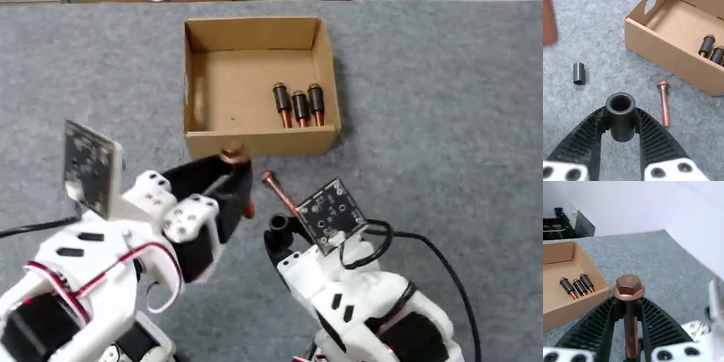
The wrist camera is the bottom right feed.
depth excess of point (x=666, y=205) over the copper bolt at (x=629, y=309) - 63 cm
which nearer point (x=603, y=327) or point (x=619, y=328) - Point (x=603, y=327)
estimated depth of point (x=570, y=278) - 48 cm
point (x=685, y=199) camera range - 67 cm
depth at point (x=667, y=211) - 76 cm
